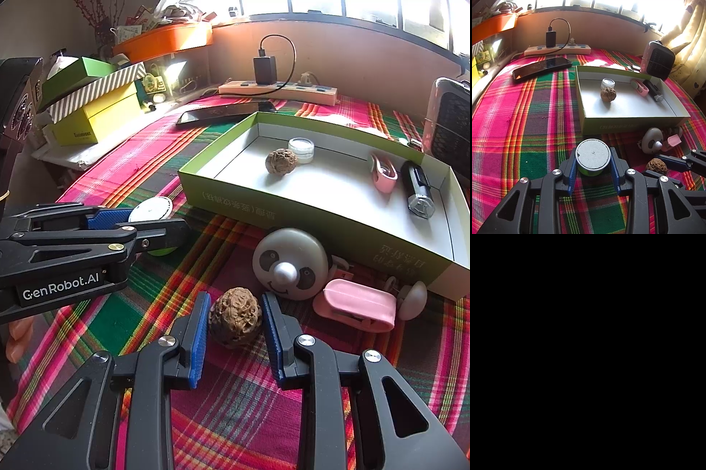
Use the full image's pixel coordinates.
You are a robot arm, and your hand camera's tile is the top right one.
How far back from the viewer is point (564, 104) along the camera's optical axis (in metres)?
0.185

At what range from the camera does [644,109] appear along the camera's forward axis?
0.207 meters

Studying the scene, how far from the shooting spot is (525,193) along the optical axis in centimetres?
5.1

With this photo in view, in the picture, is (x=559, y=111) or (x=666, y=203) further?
(x=559, y=111)

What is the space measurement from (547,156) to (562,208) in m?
0.067

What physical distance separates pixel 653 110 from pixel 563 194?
22.9cm

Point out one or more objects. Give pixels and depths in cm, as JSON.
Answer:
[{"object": "wrinkled brown walnut", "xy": [608, 94], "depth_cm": 18.5}, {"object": "black phone", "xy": [542, 68], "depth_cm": 24.2}, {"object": "grey-white lid", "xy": [592, 157], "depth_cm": 9.9}, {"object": "black cylinder", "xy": [653, 90], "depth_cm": 23.6}, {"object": "pink clip", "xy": [639, 87], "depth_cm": 24.1}, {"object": "cream power strip", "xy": [557, 51], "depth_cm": 34.0}]

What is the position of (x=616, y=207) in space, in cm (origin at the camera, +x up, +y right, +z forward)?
(-10.3, 3.1, 9.3)

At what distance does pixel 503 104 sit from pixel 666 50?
1.512 feet

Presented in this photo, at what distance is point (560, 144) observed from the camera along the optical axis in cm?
13.9

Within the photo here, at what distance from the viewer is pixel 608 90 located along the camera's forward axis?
0.186m

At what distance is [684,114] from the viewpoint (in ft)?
0.614

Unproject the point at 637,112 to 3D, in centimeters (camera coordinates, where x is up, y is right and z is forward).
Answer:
(1.0, 9.2, 19.9)

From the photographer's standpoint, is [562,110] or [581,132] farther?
[562,110]

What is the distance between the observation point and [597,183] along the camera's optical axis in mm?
112

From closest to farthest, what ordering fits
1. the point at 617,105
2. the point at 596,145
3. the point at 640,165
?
the point at 596,145, the point at 640,165, the point at 617,105

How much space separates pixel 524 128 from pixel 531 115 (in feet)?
0.086

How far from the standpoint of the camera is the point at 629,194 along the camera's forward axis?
2.41 inches
